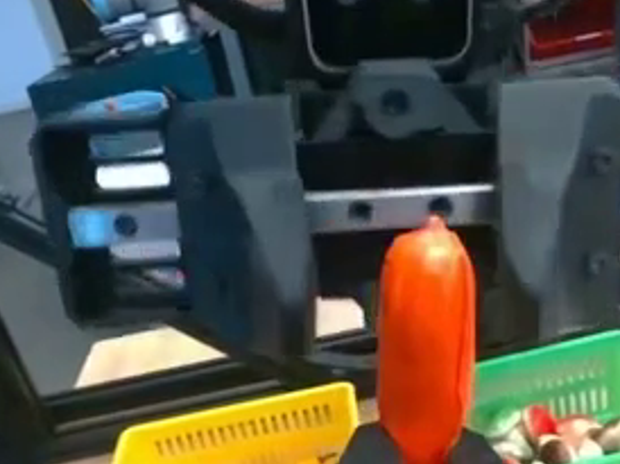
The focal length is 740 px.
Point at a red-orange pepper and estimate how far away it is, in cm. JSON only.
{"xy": [426, 284], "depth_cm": 9.4}
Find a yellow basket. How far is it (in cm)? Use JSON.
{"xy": [188, 456], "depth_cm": 48.1}
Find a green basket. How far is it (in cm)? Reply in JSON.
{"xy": [596, 376], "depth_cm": 47.0}
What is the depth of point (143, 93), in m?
2.295
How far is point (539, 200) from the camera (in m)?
0.141
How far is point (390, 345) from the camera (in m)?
0.097
